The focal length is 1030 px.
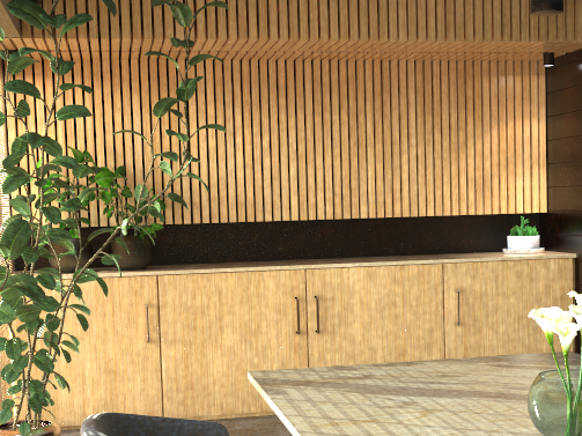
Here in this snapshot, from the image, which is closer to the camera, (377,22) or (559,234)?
(377,22)

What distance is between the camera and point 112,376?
27.6ft

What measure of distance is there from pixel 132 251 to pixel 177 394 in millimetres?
1246

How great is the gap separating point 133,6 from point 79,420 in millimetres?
3314

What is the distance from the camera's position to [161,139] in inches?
365

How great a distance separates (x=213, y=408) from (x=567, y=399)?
5455 mm

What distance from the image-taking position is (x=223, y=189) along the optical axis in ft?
30.1

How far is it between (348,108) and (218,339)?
2.45m

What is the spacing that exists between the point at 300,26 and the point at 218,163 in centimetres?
165

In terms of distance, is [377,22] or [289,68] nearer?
[377,22]

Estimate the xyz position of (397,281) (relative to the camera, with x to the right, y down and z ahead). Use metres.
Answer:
(0.92, 0.55, 8.82)

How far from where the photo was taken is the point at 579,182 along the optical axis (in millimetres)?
9007

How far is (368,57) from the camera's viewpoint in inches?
360

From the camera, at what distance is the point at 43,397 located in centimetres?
643

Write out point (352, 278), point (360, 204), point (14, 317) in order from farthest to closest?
point (360, 204) > point (352, 278) > point (14, 317)

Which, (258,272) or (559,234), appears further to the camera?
(559,234)

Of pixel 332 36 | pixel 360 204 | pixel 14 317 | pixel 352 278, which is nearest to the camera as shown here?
pixel 14 317

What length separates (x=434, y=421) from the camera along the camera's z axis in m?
3.97

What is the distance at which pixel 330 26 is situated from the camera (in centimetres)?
816

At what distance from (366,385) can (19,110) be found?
2.98m

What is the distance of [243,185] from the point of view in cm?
919

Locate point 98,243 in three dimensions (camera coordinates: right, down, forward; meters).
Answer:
(-1.69, 0.23, 9.18)

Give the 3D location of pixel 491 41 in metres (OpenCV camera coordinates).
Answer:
(1.63, -1.44, 8.38)
